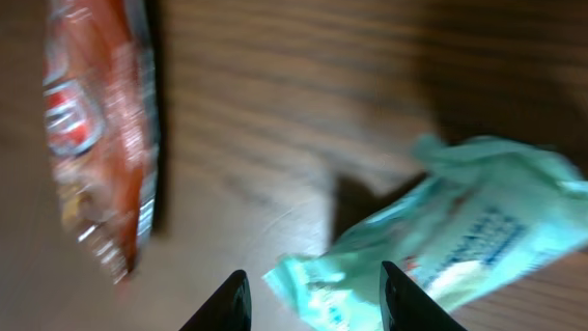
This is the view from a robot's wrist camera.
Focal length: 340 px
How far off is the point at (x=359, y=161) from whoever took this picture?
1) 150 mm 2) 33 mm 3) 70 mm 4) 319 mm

1)

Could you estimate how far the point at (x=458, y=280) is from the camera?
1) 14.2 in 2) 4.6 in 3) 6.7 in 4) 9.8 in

2)

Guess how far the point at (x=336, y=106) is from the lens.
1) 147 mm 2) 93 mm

1)

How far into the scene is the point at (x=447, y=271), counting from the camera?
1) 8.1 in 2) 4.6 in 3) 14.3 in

2)

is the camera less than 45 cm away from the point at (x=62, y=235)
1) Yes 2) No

1)

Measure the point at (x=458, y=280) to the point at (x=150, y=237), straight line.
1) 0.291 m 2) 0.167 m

2)

